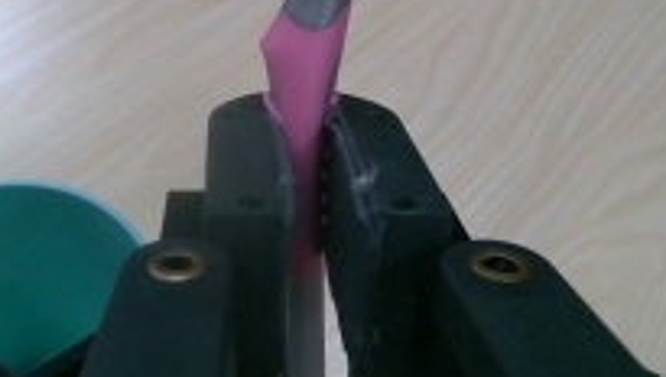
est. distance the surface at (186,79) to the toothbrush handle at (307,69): 27 centimeters
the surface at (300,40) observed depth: 10 centimeters
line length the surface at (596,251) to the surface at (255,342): 28 centimeters
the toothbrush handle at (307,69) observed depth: 10 centimeters
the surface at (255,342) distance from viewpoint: 8 centimeters
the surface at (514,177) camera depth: 35 centimeters
